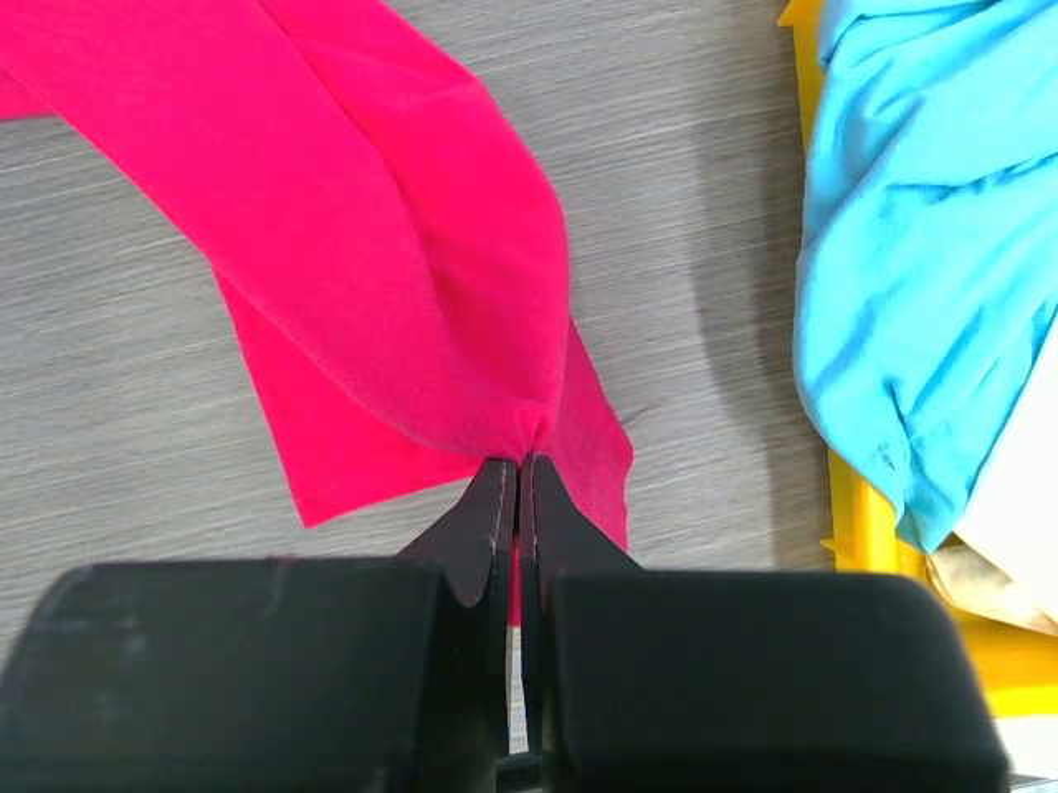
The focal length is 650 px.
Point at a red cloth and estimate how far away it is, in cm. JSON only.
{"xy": [361, 199], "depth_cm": 27.2}
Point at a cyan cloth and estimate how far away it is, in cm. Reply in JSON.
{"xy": [928, 265], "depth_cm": 22.3}
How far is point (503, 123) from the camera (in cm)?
29.0
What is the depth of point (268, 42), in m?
0.289
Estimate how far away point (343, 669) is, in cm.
3.1
